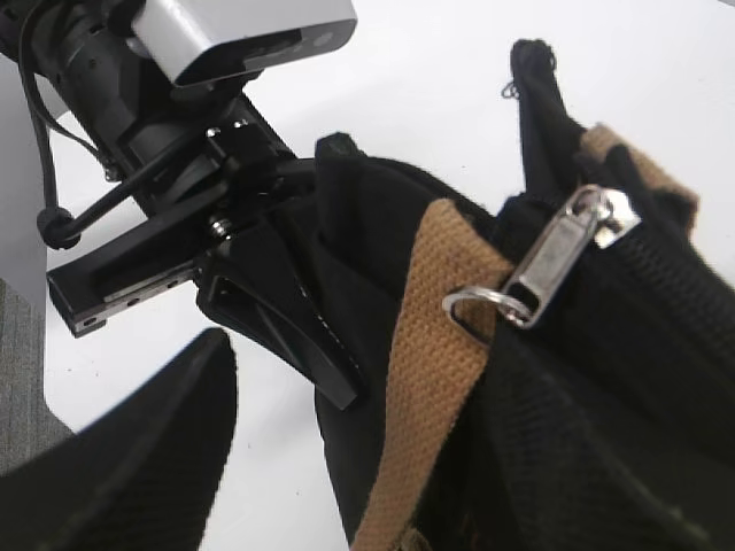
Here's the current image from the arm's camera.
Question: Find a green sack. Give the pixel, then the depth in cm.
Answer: No green sack in this image

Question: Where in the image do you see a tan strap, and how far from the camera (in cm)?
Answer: (432, 343), 15.4 cm

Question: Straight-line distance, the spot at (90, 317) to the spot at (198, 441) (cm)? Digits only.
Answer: 12.6

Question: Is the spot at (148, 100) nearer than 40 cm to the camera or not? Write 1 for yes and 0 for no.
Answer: 1

